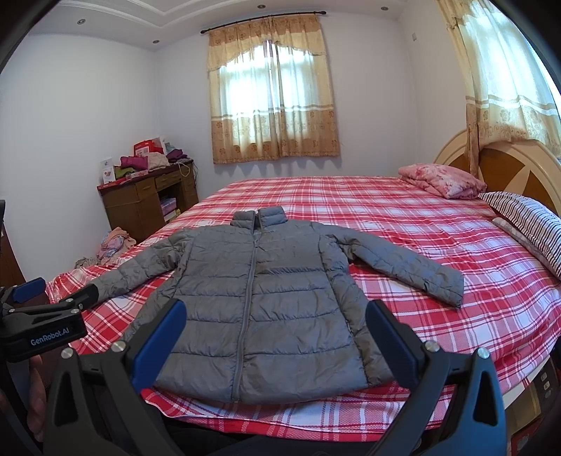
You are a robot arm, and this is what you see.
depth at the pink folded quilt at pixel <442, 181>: 94.2cm
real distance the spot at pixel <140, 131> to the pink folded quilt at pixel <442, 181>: 311.8cm
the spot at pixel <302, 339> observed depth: 31.6cm
